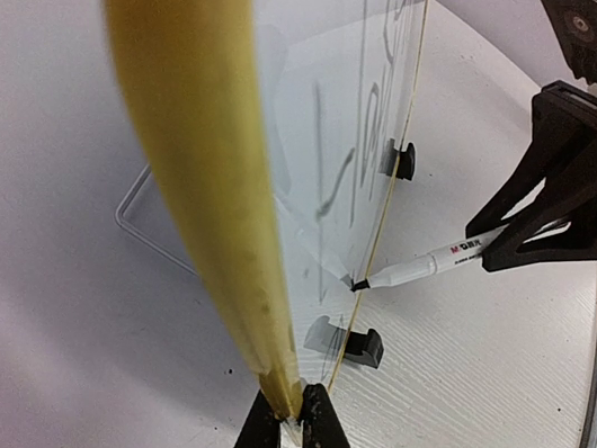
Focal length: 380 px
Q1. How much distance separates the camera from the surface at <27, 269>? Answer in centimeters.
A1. I'd estimate 17.6cm.

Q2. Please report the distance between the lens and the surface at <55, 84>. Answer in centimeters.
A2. Around 23.6cm.

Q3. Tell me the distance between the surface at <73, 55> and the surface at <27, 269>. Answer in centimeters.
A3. Somewhere around 18.3cm.

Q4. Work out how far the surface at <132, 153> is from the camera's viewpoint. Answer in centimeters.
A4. About 23.4cm from the camera.

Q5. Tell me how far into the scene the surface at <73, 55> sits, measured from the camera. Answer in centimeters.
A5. About 25.4cm from the camera.

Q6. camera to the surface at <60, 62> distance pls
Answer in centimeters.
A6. Maybe 24.6cm.

